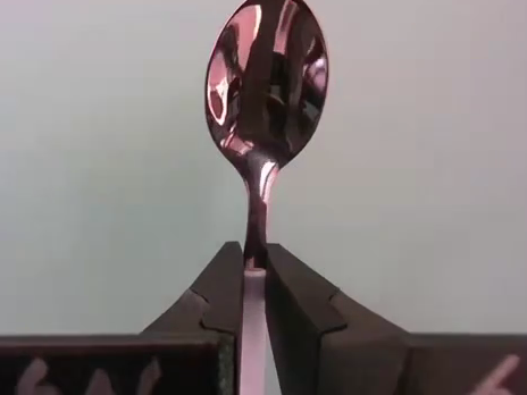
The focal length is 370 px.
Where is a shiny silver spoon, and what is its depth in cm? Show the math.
Location: (267, 65)
Endpoints: (207, 121), (311, 134)
Apparent size = √((311 − 207)² + (134 − 121)²) = 105 px
Physical size ≈ 2.9 cm
Depth = focal length × physical size ÷ apparent size = 370 × 2.9 ÷ 105 = 10.2 cm
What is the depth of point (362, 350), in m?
0.043
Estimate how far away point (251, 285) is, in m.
0.090
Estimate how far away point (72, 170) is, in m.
0.144
